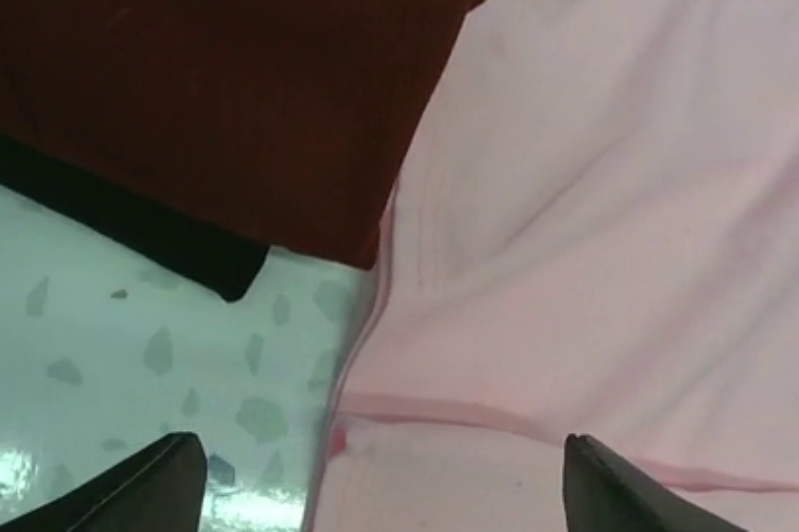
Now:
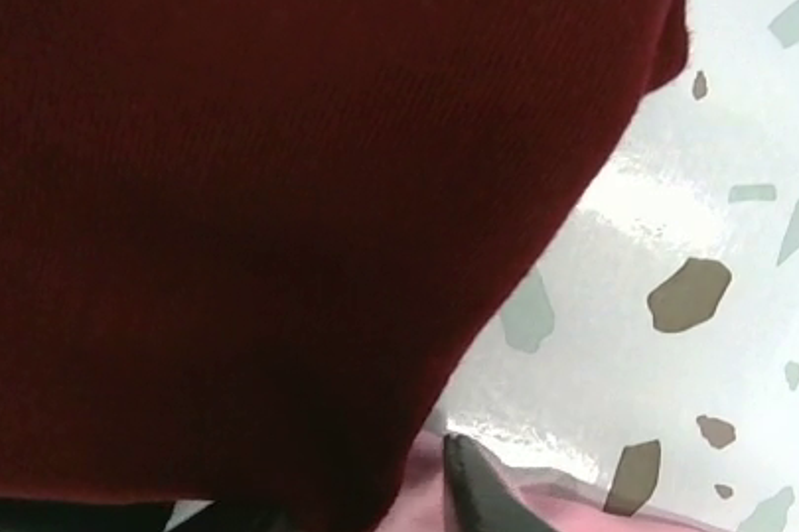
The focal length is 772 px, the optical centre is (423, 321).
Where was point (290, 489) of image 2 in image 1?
on the gripper
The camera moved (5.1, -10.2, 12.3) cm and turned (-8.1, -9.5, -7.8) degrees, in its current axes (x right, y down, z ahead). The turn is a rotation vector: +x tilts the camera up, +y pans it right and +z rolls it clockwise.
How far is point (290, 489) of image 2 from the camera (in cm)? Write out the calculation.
Match in image 1: it moves with the camera, so can't triangulate
Depth ≈ 11.0 cm
